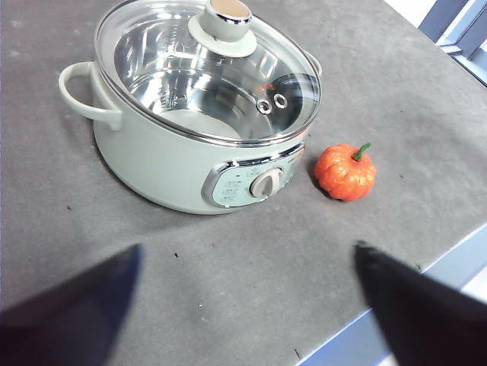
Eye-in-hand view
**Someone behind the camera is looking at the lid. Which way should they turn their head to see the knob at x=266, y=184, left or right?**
right

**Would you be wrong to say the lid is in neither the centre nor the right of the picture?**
no

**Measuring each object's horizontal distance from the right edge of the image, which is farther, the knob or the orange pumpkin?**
the knob

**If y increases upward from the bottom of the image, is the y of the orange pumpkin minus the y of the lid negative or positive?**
negative

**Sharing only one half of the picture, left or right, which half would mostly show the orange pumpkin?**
right

